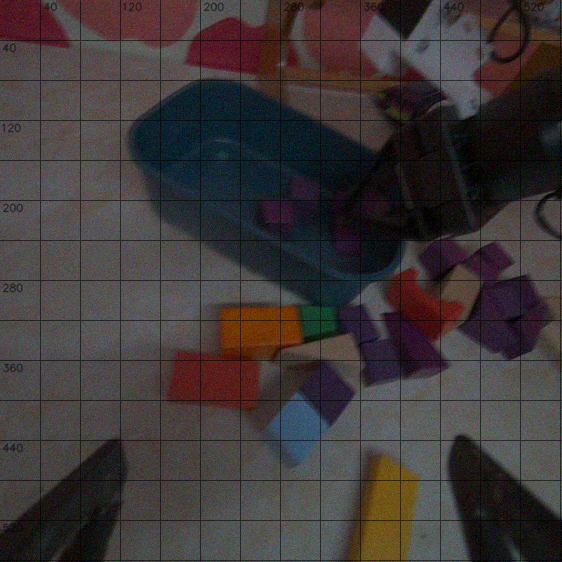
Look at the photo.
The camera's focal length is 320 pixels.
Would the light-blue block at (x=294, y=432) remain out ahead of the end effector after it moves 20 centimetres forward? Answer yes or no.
no
